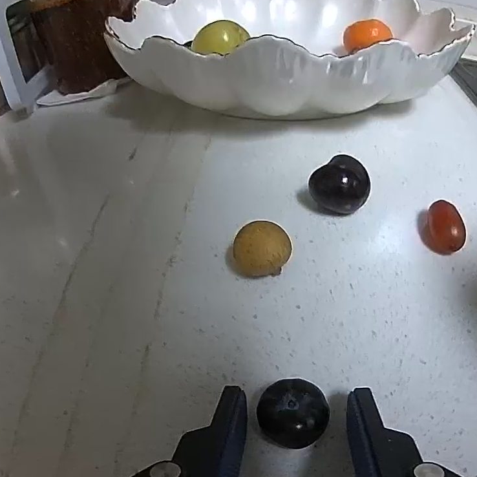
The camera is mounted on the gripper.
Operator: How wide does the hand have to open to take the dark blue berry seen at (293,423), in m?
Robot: 0.023m.
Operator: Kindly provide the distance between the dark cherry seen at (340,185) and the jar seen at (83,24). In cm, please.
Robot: 27.6cm.
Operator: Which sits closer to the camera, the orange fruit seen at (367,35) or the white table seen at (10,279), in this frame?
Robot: The white table.
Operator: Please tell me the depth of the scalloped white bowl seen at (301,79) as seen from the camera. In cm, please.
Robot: 18.6cm.
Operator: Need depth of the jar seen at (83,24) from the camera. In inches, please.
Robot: 9.4in.
